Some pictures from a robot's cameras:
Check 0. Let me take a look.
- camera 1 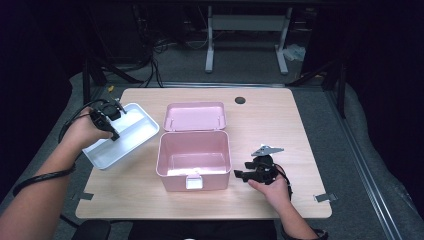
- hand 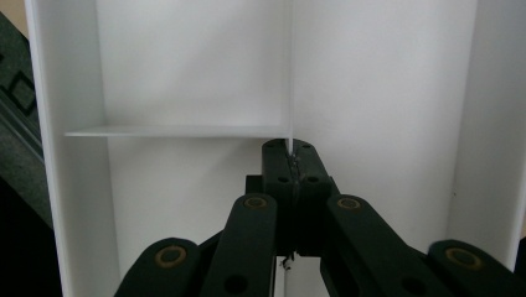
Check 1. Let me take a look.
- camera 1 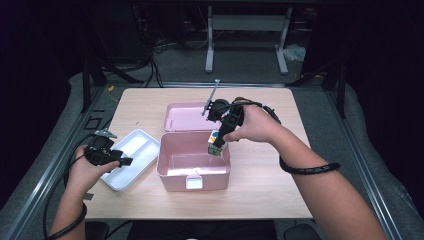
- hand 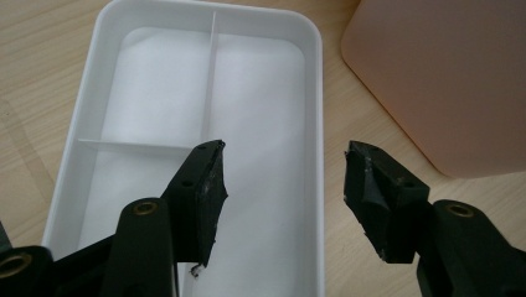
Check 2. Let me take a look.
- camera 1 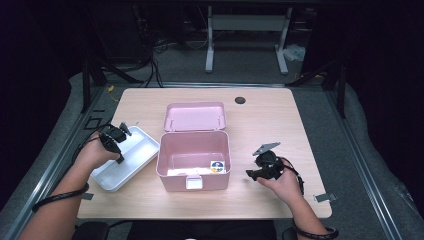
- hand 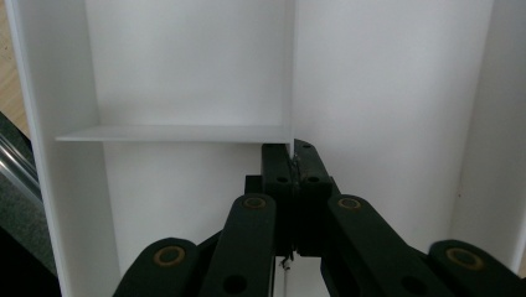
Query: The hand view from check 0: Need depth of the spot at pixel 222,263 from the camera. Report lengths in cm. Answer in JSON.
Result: {"estimate_cm": 5.8}
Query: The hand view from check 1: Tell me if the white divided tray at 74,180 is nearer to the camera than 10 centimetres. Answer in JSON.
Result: {"estimate": false}
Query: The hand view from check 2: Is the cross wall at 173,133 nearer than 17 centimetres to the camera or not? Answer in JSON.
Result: {"estimate": true}
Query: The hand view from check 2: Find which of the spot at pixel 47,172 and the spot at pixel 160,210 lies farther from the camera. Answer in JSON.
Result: {"estimate": "spot at pixel 160,210"}
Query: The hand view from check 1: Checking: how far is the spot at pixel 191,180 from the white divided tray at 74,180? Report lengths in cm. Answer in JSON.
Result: {"estimate_cm": 13.6}
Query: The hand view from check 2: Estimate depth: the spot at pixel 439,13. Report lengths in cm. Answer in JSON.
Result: {"estimate_cm": 13.2}
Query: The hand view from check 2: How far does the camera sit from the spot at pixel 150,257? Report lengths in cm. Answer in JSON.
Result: {"estimate_cm": 5.9}
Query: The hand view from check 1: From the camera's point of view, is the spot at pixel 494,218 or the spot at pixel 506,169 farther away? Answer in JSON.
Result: {"estimate": "spot at pixel 494,218"}
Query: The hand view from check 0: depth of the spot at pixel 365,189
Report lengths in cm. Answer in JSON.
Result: {"estimate_cm": 18.9}
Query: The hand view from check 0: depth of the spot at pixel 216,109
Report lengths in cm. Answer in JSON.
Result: {"estimate_cm": 18.1}
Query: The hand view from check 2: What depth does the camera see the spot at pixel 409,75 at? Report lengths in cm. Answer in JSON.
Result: {"estimate_cm": 14.5}
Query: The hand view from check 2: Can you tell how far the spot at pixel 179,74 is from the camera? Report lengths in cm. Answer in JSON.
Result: {"estimate_cm": 15.0}
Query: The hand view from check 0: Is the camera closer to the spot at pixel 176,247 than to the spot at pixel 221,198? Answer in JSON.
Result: {"estimate": true}
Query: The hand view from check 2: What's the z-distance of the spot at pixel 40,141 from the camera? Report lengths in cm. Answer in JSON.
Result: {"estimate_cm": 11.3}
